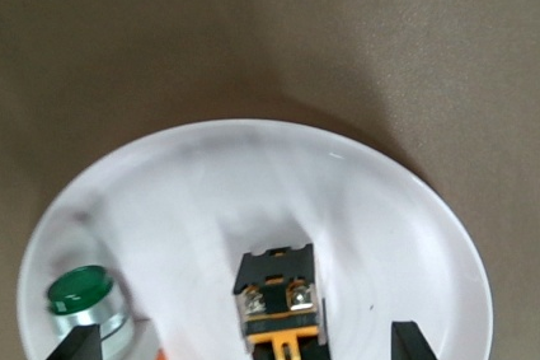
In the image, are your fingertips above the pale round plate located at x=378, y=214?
no

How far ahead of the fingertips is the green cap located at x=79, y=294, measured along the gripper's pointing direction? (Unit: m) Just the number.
0.020

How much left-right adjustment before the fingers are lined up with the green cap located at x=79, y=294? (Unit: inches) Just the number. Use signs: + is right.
-2.5

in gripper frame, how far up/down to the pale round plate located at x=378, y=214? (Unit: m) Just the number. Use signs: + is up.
0.033

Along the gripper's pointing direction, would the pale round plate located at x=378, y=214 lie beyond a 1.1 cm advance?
yes

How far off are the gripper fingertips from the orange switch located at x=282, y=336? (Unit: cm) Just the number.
1.5

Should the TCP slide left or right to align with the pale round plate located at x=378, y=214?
right

